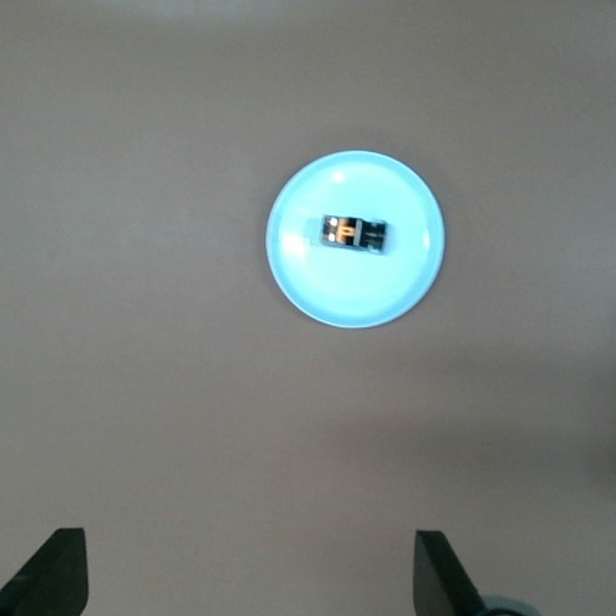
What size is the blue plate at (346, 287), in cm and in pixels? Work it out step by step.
True span ≈ 18.7 cm
Edge pixels: (292, 302), (418, 176)
Apparent span = √((418 - 292)² + (302 - 176)²) = 178 px
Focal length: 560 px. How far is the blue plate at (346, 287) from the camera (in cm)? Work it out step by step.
Depth = focal length · true span / apparent span = 560 · 18.7 / 178 = 58.8 cm
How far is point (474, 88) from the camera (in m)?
0.579
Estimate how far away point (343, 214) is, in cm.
60.2
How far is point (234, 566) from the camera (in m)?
0.668
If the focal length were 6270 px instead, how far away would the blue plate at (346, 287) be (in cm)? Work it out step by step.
Depth = focal length · true span / apparent span = 6270 · 18.7 / 178 = 658.7 cm
